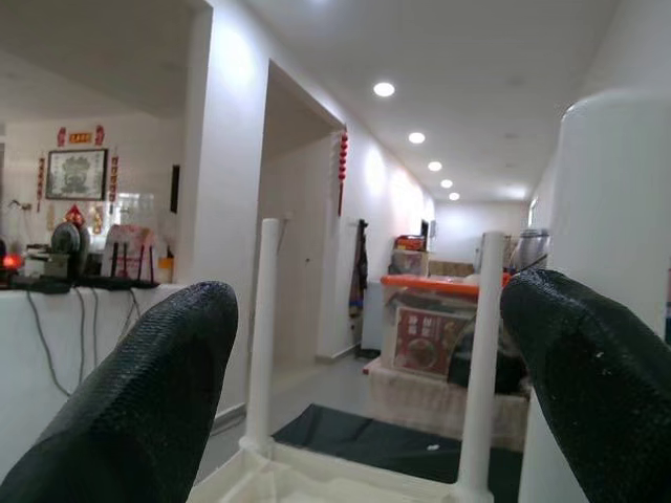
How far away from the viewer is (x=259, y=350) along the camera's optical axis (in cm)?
64.8

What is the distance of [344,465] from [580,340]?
64.6 cm

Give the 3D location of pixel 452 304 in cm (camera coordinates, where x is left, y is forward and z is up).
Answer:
(-32.1, 122.7, -16.3)

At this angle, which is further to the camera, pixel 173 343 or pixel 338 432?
pixel 338 432

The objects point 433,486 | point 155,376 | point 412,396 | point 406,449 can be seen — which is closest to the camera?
point 155,376

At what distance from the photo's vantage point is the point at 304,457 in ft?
2.142

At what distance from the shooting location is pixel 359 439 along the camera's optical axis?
2.728ft

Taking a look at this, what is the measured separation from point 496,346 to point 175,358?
1.632 ft

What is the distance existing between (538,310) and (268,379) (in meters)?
0.627

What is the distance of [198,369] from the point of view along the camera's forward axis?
0.076m

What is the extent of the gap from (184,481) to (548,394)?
0.219ft

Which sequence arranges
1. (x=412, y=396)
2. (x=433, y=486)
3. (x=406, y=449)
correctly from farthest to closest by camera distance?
(x=412, y=396), (x=406, y=449), (x=433, y=486)

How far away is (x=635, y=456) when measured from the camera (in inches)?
2.42

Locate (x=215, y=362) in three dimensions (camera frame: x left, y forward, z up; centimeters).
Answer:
(2.5, 8.4, -2.3)

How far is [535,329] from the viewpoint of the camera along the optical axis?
8.4 cm

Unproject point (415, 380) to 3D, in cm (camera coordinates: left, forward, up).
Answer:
(-21.5, 122.9, -38.5)

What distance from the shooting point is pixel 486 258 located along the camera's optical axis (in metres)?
0.509

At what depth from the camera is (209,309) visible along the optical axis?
83mm

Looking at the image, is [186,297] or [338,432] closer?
[186,297]

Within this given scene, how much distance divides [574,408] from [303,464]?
0.646m

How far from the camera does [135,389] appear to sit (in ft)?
0.200
